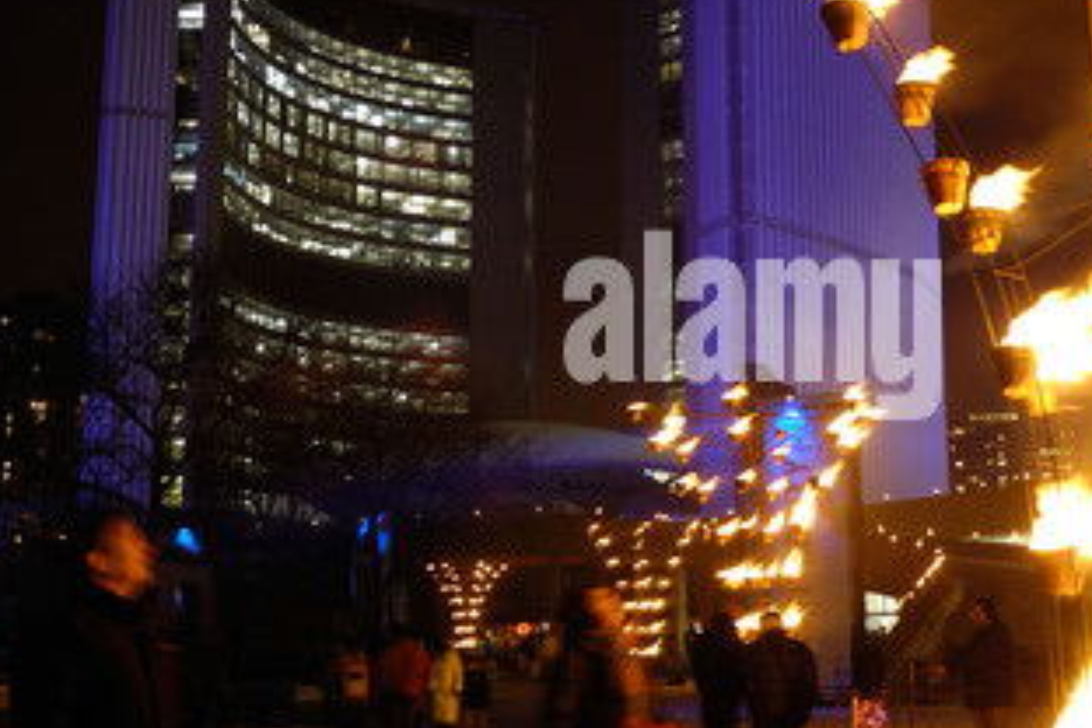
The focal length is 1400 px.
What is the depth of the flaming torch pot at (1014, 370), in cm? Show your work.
Edge pixels: (1014, 344), (1014, 398)
Real size ≈ 23.1 cm
Apparent size = 398 − 344 = 54 px
Depth = focal length × real size ÷ apparent size = 1400 × 23.1 ÷ 54 = 598.9 cm
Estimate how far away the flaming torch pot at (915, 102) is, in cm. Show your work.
Edge pixels: (915, 81), (915, 130)
Real size ≈ 22.5 cm
Apparent size = 130 − 81 = 49 px
Depth = focal length × real size ÷ apparent size = 1400 × 22.5 ÷ 49 = 642.9 cm
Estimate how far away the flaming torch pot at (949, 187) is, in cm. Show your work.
Edge pixels: (946, 156), (946, 218)
Real size ≈ 27.3 cm
Apparent size = 218 − 156 = 62 px
Depth = focal length × real size ÷ apparent size = 1400 × 27.3 ÷ 62 = 616.5 cm
